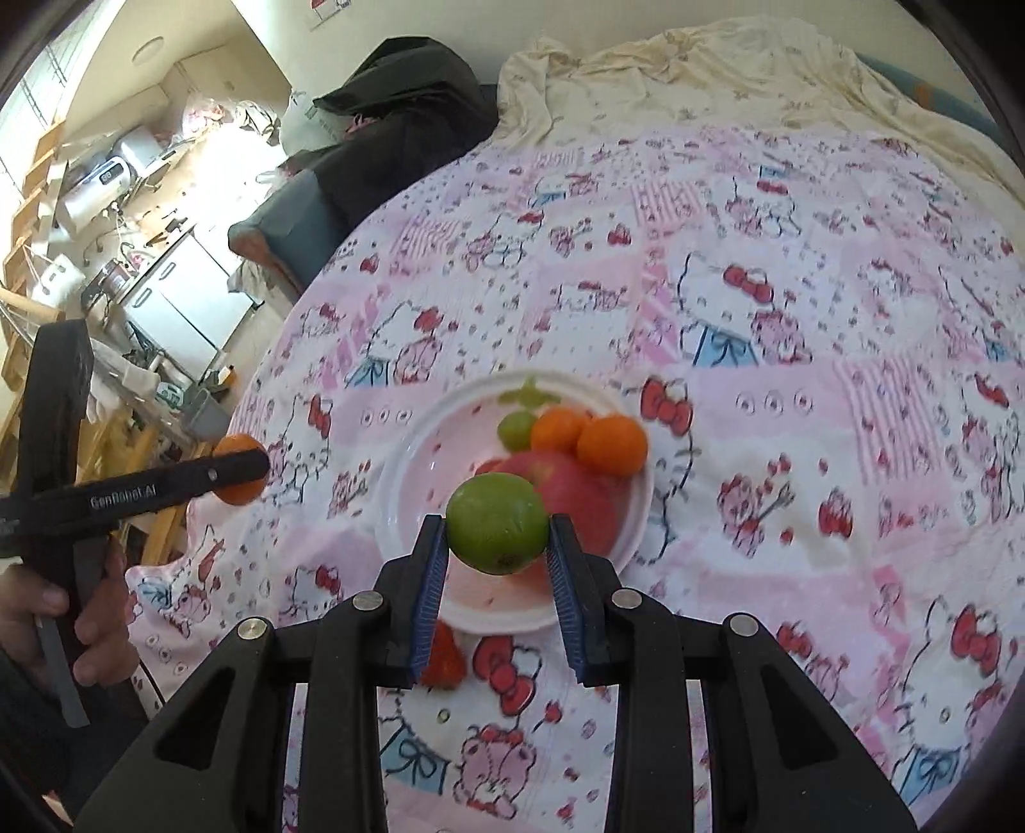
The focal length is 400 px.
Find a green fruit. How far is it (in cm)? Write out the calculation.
Position in the image: (496, 519)
Edge pixels: (446, 523), (548, 523)
Apparent size = 548 - 446 = 102 px
True size: about 3.1 cm
Distance from the camera = focal length * true size / apparent size = 400 * 3.1 / 102 = 12.2 cm
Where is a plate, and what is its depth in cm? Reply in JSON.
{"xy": [453, 437], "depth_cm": 32.2}
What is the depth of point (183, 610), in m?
0.267
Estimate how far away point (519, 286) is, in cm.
39.3
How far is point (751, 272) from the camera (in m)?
0.284
